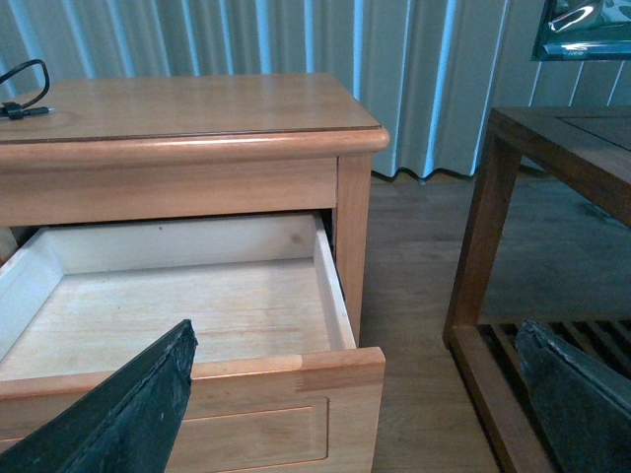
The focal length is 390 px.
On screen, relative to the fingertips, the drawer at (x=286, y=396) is lower.
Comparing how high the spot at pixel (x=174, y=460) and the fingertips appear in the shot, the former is lower.
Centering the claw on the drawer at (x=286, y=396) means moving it 0.03 m to the left and 0.15 m down.
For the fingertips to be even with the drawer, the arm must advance 0.10 m.
